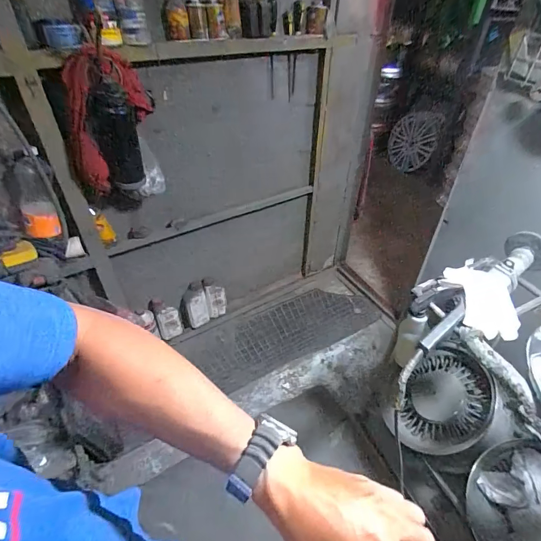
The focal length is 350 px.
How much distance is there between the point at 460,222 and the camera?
1.224 metres

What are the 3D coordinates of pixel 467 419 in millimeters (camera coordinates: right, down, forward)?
(603, 452, 1019)

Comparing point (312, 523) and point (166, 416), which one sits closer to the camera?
point (312, 523)

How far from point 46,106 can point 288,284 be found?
1.229 m

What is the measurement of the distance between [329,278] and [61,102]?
1370 mm

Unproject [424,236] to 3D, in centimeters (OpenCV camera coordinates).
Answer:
(92.4, -20.3, 201.2)

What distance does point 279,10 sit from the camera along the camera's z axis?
4.178 feet

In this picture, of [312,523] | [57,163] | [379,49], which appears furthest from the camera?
[379,49]

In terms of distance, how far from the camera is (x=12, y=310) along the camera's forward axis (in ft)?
0.908

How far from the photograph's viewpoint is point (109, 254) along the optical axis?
1225 mm

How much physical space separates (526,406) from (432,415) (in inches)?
18.07

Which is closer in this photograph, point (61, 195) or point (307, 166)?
point (61, 195)

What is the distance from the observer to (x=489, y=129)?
103.2 centimetres

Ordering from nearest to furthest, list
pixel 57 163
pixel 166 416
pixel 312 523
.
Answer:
pixel 312 523 → pixel 166 416 → pixel 57 163

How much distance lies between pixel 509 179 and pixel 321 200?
0.838 metres

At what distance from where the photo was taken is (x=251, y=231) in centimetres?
154.3

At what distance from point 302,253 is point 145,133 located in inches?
38.24

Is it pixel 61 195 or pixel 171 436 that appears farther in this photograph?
pixel 61 195

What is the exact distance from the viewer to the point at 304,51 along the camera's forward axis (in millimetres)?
1234

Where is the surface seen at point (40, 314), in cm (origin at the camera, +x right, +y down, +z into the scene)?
(-18.1, 3.4, 29.5)

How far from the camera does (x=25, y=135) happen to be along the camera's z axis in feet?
3.063

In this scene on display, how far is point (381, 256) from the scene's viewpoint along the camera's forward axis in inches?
81.88

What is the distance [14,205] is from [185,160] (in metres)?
0.519
